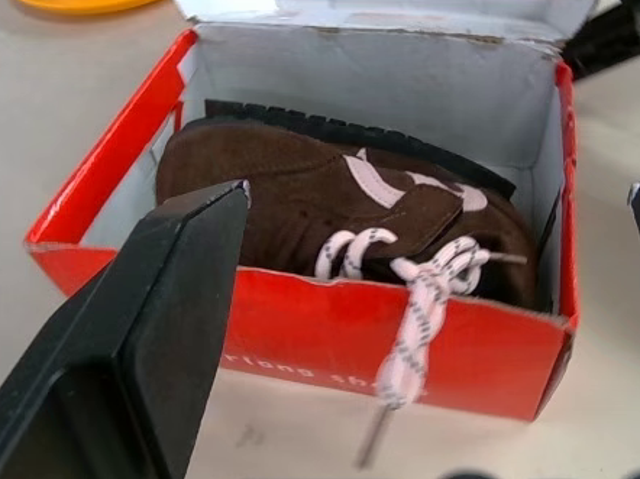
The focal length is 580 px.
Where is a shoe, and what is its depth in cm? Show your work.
Position in the image: (332, 214)
Opposite edges: (157, 179), (532, 242)
Size in the image = √((532 - 157)² + (242 - 179)²) = 380 px
Actual size ≈ 15.9 cm
Depth = focal length · actual size / size in the image = 580 · 15.9 / 380 = 24.3 cm
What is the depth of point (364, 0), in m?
0.275
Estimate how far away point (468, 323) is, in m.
0.175
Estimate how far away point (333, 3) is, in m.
0.278
